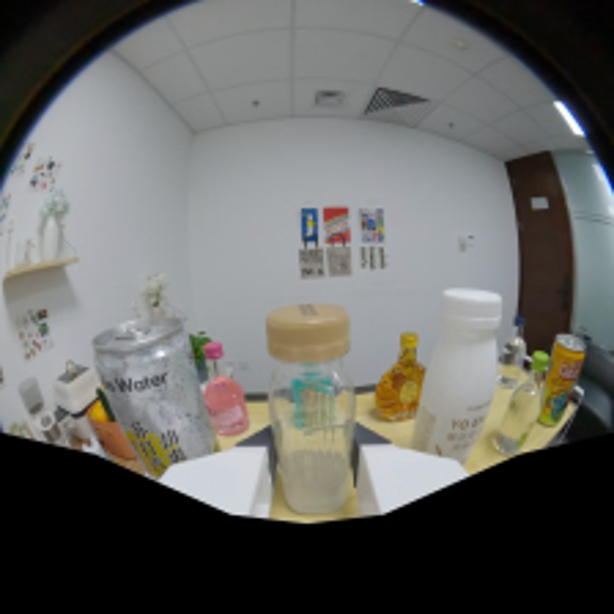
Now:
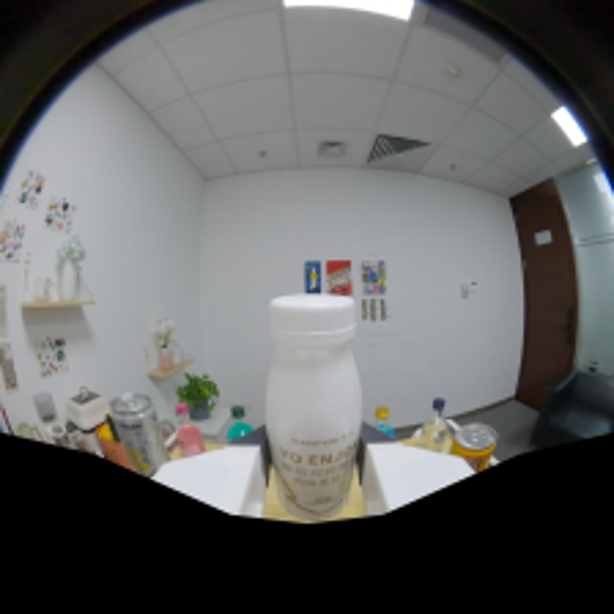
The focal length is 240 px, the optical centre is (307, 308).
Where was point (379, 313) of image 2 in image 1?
[378, 261]
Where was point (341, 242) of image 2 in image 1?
[338, 189]
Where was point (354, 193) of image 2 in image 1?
[351, 142]
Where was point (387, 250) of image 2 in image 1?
[385, 200]
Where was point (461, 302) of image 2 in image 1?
[459, 255]
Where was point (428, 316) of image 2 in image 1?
[427, 267]
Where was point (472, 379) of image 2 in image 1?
hidden
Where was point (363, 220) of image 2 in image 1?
[360, 168]
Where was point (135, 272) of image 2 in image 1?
[122, 227]
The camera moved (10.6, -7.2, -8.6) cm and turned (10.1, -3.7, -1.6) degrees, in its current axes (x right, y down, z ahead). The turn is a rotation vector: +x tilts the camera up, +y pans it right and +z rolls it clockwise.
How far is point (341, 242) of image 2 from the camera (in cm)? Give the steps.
Match in image 1: (338, 189)
Lens distortion: too large to triangulate
Depth by eye ≈ 199.5 cm
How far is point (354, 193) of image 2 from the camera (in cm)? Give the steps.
Match in image 1: (351, 142)
Lens distortion: too large to triangulate
Depth by eye ≈ 198.3 cm
